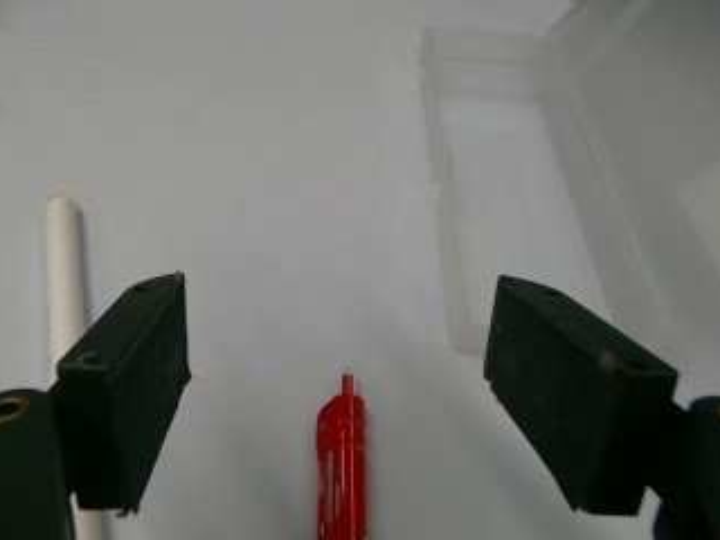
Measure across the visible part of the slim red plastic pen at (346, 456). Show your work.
True span ≈ 1.5 cm
Endpoints: (318, 456), (365, 456)
Span in pixels = 365 − 318 = 47 px
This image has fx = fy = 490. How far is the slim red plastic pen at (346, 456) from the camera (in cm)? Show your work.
Depth = focal length × true span / span in pixels = 490 × 1.5 / 47 = 15.6 cm
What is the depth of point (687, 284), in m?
0.193
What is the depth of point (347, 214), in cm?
22.6
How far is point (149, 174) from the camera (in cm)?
23.8
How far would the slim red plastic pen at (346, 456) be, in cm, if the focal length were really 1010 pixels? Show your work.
Depth = focal length × true span / span in pixels = 1010 × 1.5 / 47 = 32.2 cm
